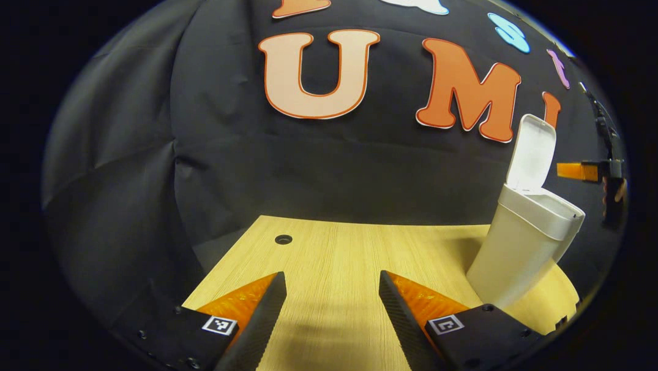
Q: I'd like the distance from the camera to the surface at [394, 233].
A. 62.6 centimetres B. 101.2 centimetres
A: A. 62.6 centimetres
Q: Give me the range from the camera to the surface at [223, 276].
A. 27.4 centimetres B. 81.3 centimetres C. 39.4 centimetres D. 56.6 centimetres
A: C. 39.4 centimetres
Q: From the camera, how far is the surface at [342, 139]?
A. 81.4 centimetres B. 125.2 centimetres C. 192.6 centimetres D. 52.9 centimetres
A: D. 52.9 centimetres
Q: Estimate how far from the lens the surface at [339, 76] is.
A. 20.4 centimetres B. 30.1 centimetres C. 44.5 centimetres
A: C. 44.5 centimetres
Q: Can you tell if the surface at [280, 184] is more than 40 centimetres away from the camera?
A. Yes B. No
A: A. Yes
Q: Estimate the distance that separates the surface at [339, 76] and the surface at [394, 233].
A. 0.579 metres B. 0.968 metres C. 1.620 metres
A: A. 0.579 metres
